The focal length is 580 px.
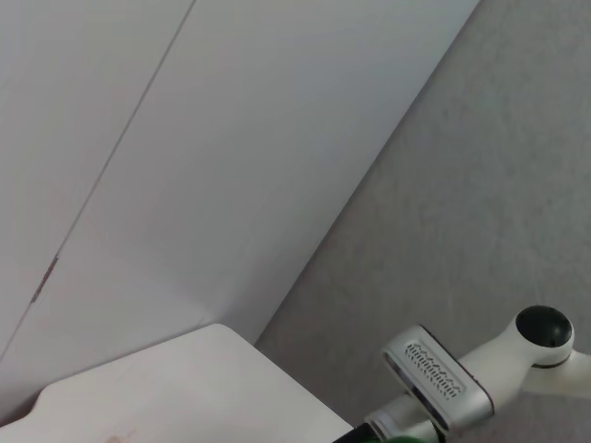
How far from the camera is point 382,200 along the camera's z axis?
45.12 inches

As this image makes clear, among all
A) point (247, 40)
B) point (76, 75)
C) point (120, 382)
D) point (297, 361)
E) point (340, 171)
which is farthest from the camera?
point (297, 361)

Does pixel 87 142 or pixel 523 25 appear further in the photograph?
pixel 523 25

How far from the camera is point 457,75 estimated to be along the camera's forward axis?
1072 mm

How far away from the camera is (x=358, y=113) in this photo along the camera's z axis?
865mm

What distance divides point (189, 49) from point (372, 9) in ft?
1.043

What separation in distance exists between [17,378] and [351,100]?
0.533 meters

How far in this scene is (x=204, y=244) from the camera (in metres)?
0.681

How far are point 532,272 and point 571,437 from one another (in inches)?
12.22

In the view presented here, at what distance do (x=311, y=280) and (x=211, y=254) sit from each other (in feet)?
1.717

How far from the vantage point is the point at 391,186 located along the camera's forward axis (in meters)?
1.137

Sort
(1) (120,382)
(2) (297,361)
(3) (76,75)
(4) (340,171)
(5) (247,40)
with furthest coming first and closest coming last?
(2) (297,361), (4) (340,171), (1) (120,382), (5) (247,40), (3) (76,75)

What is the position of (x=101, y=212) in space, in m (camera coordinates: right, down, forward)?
(-0.156, -0.007, 0.469)

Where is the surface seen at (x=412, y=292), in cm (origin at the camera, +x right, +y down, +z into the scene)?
(22.9, 14.0, 114.5)

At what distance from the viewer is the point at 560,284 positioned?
3.436 feet

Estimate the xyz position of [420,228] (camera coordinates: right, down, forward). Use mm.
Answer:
(240, 14, 1126)

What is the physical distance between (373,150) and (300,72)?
18.87 inches

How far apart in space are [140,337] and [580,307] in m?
0.769

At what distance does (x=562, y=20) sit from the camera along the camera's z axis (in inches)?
39.49

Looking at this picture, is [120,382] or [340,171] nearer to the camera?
[120,382]

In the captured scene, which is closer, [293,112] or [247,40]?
[247,40]

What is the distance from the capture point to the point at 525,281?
42.04 inches

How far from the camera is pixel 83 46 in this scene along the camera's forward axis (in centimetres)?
35.2
